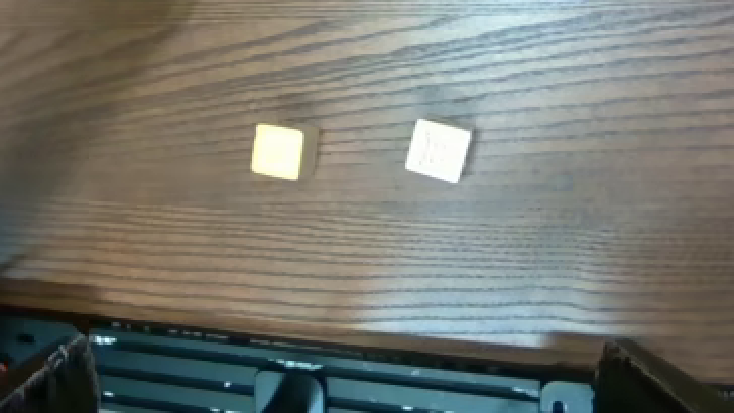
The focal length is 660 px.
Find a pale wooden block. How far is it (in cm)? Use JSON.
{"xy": [287, 144], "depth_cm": 38.5}
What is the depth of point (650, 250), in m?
0.362
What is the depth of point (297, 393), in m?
0.401
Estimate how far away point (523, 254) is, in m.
0.383
